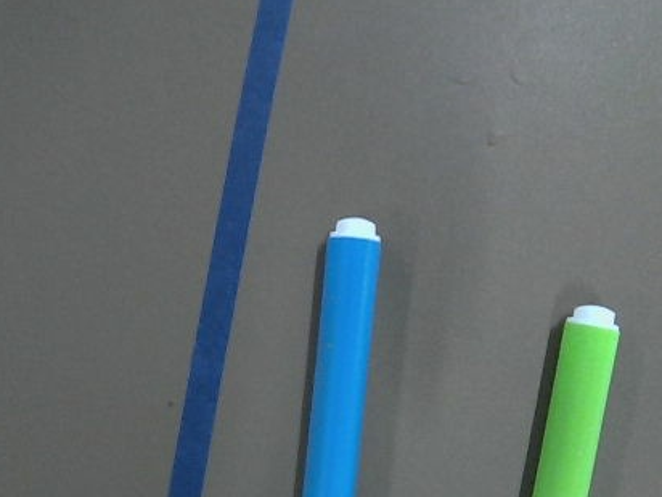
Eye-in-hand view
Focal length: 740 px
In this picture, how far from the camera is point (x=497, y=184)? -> 23.3 cm, roughly.
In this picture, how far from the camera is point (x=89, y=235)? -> 22.7 cm, roughly.
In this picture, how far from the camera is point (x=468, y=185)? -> 23.2 cm, roughly.
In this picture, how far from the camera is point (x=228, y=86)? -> 23.2 cm, roughly.
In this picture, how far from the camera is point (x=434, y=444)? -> 22.5 cm, roughly.
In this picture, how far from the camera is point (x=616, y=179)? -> 23.4 cm, roughly.
